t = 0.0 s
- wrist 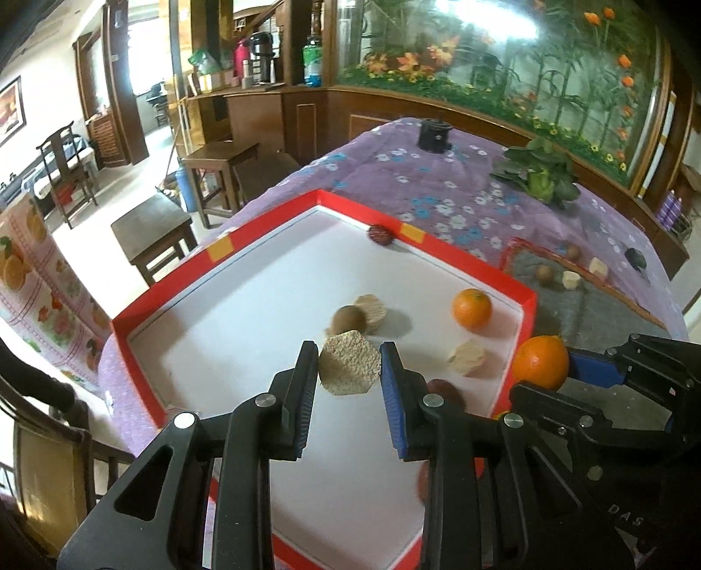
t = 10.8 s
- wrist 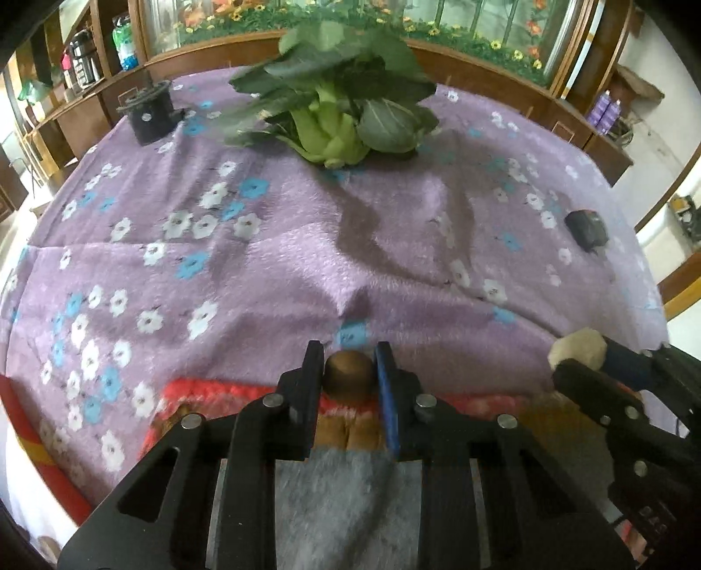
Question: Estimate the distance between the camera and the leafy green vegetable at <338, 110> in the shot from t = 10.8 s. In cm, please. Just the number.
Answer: 16.1

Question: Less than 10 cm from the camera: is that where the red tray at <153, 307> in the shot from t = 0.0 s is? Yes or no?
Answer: No.

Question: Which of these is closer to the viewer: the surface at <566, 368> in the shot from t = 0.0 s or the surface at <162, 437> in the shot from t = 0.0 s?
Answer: surface at <162, 437> in the shot from t = 0.0 s

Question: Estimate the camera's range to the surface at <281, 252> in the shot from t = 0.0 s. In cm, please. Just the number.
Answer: 25.9

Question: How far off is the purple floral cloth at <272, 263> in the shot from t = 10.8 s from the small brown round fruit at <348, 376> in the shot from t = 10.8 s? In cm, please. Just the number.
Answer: 8.0

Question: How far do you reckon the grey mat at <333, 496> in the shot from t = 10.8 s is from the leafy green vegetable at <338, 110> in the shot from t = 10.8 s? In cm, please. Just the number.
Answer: 22.9

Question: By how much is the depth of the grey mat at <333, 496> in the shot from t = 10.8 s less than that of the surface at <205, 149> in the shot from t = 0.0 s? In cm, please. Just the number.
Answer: 115.4

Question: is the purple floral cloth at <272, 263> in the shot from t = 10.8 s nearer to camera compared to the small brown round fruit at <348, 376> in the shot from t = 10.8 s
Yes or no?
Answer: No.

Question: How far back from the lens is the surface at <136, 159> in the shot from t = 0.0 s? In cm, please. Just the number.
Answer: 237.2

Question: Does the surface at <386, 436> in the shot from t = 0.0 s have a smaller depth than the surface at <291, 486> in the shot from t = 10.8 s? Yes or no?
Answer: No.

